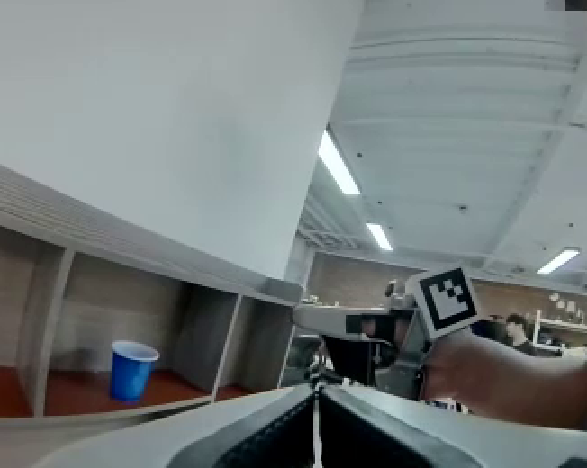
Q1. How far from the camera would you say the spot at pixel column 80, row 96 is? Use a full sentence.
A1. The distance between the lens and the spot at pixel column 80, row 96 is 33.5 cm.

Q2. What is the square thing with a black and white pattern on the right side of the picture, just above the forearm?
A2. It is a printed black and white marker tag.

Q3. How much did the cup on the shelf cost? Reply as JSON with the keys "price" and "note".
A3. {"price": null, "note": "The photo doesn't show what the cup cost."}

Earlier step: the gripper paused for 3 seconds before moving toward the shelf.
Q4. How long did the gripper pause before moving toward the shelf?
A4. 3 seconds

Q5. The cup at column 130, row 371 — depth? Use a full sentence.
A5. The camera sees the cup at column 130, row 371 at a depth of 33.9 cm.

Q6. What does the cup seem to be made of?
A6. Probably plastic

